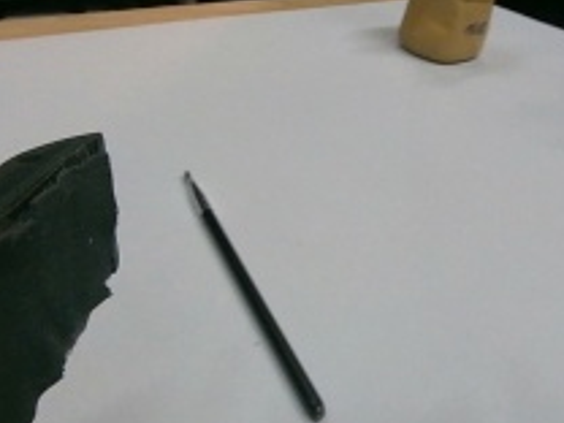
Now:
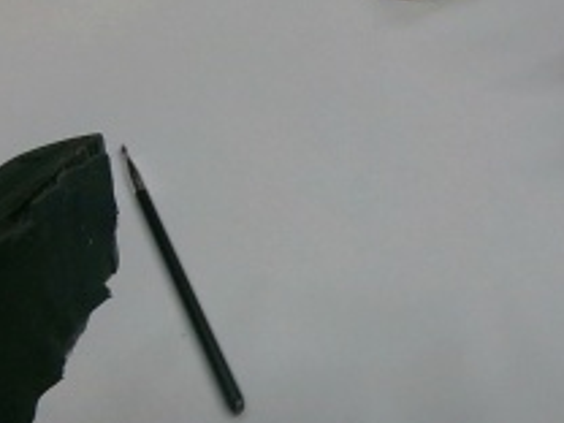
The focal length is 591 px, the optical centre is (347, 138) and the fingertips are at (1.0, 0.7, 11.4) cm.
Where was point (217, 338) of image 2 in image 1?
[293, 349]
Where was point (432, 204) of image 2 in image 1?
[485, 240]
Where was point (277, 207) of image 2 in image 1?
[340, 233]
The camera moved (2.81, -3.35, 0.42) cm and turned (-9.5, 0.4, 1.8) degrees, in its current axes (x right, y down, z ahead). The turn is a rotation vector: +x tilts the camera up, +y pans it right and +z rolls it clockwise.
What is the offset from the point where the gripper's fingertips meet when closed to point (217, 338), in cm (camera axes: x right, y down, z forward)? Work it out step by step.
In image 1: (293, 349)
Lens distortion: small
Without the rotation = (293, 349) rotated by (9.5, -0.4, -1.8) degrees = (296, 245)
Disparity in y = 245 − 338 = -93 px
Pixels from centre = 245 − 138 = 107 px
Depth = (focal length × move down − pixels from centre × move ahead) / disparity = (591 × (-3.35) − 107 × 0.42) / (-93) = (-1979.85 − 44.94) / (-93) = -2024.79 / (-93) = 21.8 cm
Right of the camera = (x − centre x) × depth / focal length = (217 − 347) × 21.8 / 591 = -4.8 cm
Down from the camera = (y − centre y) × depth / focal length = (338 − 138) × 21.8 / 591 = 7.4 cm
From the fingertips = (right, down, depth) − fingertips = (-4.8, 7.4, 21.8) − (1.0, 0.7, 11.4) = (-5.8, 6.7, 10.4) cm
Would closing now pinch that exact spot? no
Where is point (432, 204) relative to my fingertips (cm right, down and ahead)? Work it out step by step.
In image 1: (485, 240)
Lens distortion: small
Without the rotation = (485, 240) rotated by (9.5, -0.4, -1.8) degrees = (480, 137)
Disparity in y = 137 − 204 = -67 px
Pixels from centre = 137 − 138 = -1 px
Depth = (focal length × move down − pixels from centre × move ahead) / disparity = (591 × (-3.35) − (-1) × 0.42) / (-67) = (-1979.85 − (-0.42)) / (-67) = -1979.43 / (-67) = 29.5 cm
Right of the camera = (x − centre x) × depth / focal length = (432 − 347) × 29.5 / 591 = 4.2 cm
Down from the camera = (y − centre y) × depth / focal length = (204 − 138) × 29.5 / 591 = 3.3 cm
From the fingertips = (right, down, depth) − fingertips = (4.2, 3.3, 29.5) − (1.0, 0.7, 11.4) = (3.2, 2.6, 18.1) cm
Would closing now pinch that exact spot? no
